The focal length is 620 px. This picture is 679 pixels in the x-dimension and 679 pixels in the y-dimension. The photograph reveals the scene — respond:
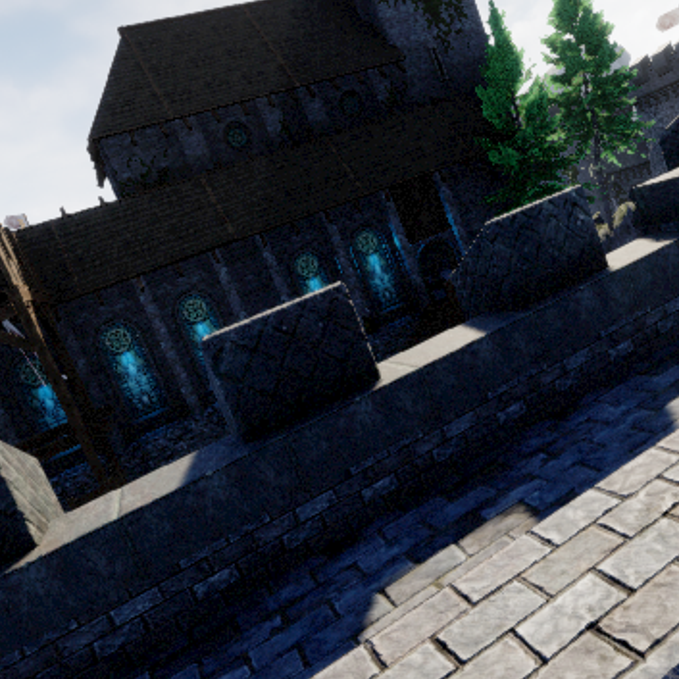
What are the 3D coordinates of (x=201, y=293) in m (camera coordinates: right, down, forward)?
(-5.47, -1.96, 25.94)

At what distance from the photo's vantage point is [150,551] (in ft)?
16.6

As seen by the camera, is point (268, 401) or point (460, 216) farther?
point (460, 216)

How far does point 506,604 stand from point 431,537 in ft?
9.26

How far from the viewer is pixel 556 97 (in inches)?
1108

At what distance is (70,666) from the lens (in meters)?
4.94

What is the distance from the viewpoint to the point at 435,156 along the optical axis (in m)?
28.6

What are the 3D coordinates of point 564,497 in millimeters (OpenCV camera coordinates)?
(1728, 1197, 4588)

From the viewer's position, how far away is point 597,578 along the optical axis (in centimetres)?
205

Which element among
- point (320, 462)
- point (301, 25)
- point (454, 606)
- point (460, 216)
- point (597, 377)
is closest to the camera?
point (454, 606)

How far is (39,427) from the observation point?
24.6 meters

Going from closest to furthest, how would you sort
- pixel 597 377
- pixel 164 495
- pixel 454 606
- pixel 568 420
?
pixel 454 606, pixel 164 495, pixel 568 420, pixel 597 377

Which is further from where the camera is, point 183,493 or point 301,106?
point 301,106

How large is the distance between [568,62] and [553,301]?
26192 mm

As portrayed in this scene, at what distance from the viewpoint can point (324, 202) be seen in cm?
2689

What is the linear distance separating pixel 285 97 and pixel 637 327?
26579mm

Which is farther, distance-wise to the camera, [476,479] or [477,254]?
[477,254]

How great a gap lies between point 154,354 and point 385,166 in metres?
12.9

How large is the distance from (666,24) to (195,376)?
56804 mm

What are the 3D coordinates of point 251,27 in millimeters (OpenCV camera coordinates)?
(-4348, -15769, 31014)

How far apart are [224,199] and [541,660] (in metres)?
26.4

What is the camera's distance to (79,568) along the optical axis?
194 inches

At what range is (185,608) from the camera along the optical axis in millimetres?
5153
